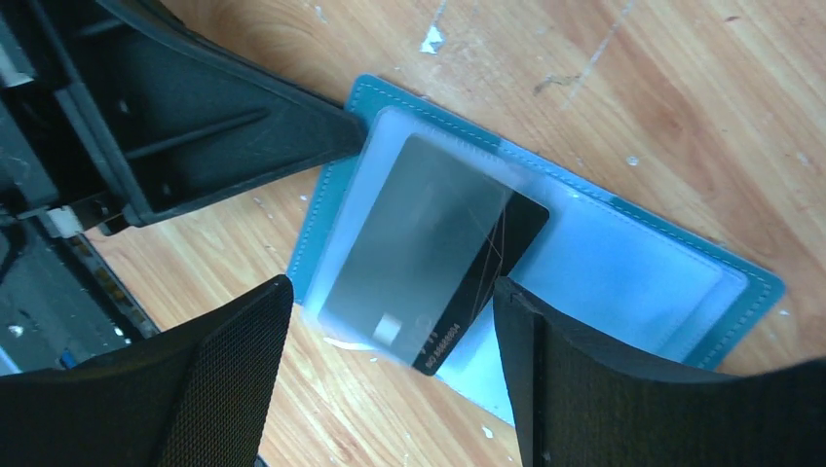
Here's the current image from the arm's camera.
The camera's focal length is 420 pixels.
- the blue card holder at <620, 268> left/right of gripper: right
